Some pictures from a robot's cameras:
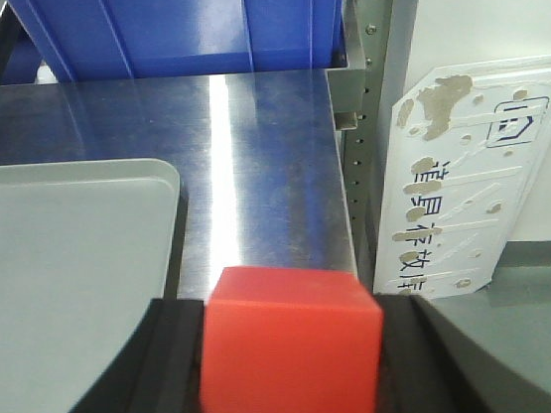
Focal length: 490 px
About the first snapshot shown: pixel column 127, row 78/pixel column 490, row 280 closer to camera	pixel column 127, row 78
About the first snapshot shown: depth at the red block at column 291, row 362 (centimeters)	8.5
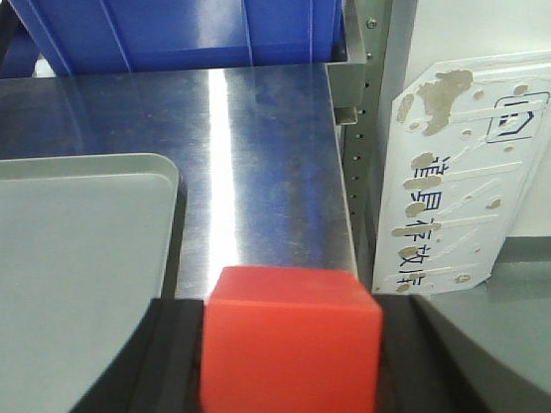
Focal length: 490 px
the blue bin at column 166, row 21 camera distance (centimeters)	49.7
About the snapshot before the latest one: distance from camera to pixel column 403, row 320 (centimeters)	9.8
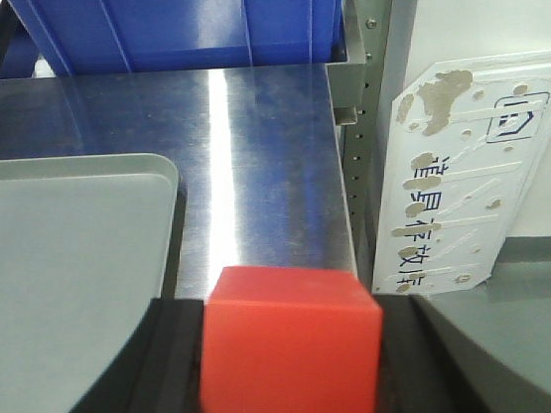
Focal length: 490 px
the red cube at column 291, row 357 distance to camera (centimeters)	8.4
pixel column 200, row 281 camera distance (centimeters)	35.6
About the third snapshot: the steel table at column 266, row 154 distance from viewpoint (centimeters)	43.6
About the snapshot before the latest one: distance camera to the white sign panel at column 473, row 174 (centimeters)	94.4
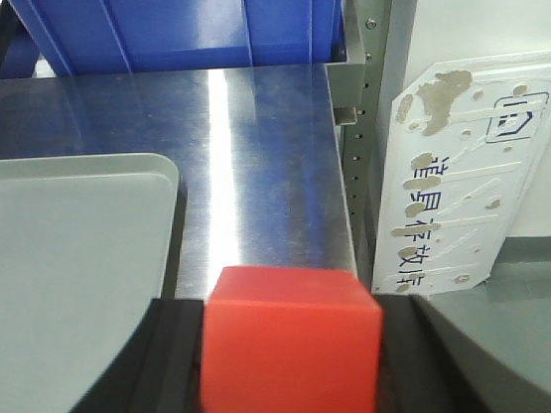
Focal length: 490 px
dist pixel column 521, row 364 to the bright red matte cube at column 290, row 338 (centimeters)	122.6
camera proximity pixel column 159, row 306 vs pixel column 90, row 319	pixel column 159, row 306
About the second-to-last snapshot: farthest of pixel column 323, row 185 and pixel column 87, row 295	pixel column 323, row 185
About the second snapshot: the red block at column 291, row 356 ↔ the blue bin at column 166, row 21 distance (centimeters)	47.8
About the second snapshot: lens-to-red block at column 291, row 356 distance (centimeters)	8.4
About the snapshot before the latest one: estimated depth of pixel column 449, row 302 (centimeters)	124.0
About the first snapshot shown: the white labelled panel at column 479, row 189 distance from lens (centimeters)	97.2
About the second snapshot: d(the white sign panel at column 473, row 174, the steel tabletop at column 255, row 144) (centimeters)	64.0
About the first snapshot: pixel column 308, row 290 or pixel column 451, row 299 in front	pixel column 308, row 290
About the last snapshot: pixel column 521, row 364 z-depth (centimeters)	112.5
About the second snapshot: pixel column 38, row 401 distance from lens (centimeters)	30.7
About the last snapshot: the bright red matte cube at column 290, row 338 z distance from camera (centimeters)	8.4
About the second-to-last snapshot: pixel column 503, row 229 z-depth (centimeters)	108.3
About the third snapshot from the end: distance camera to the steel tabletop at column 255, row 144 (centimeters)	44.6
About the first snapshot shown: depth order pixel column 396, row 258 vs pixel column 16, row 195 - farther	pixel column 396, row 258
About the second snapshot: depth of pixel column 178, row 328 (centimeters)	9.6
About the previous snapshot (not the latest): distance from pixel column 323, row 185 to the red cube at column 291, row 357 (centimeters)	32.9
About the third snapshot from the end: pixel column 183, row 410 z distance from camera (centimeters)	7.5
